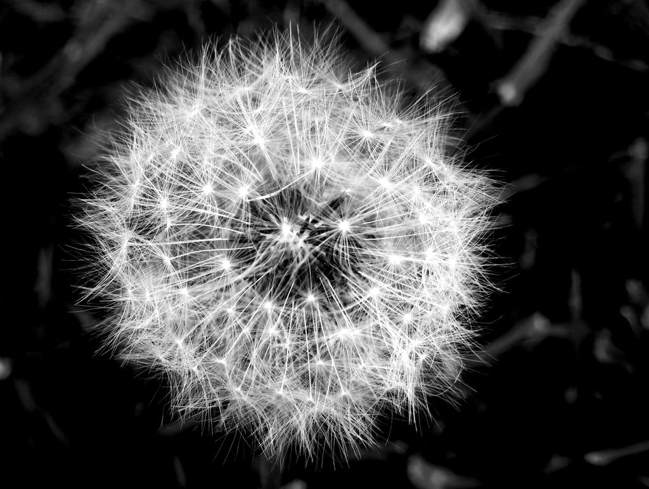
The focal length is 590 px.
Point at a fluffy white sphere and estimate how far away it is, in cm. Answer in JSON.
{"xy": [288, 245], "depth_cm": 5.9}
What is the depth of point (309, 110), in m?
0.060
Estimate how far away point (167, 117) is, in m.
0.063
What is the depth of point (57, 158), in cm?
7.6
